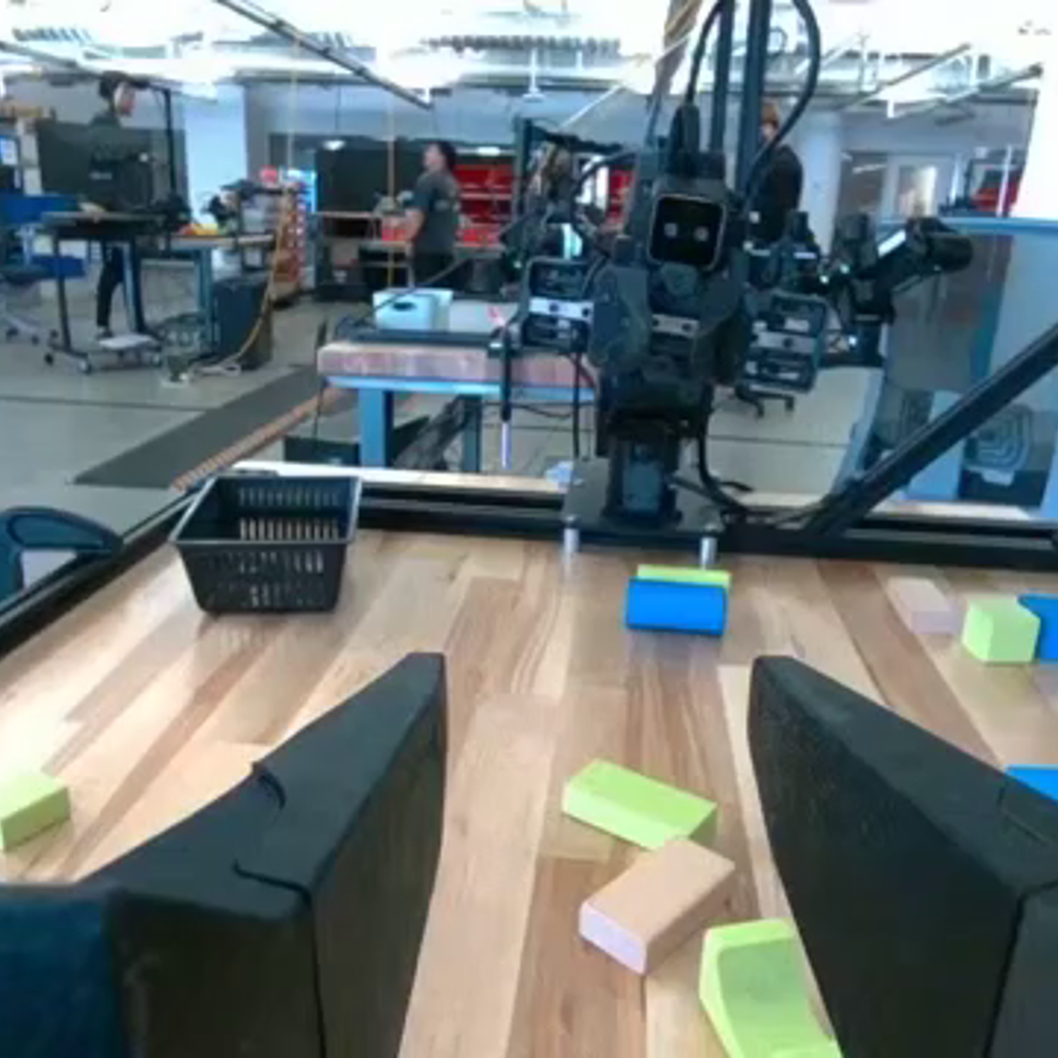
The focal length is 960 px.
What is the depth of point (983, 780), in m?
0.075
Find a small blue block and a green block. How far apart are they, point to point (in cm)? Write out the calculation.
Small blue block: pixel (671, 606), depth ≈ 61.7 cm
Green block: pixel (630, 806), depth ≈ 41.6 cm
Offset across the image ≈ 8.7 cm
Depth offset = 61.7 - 41.6 = 20.1 cm
Distance = √(offset across the image² + depth offset²) = √(8.7² + 20.1²) = 21.9 cm
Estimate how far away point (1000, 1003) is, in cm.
6.3
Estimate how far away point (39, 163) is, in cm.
430.3
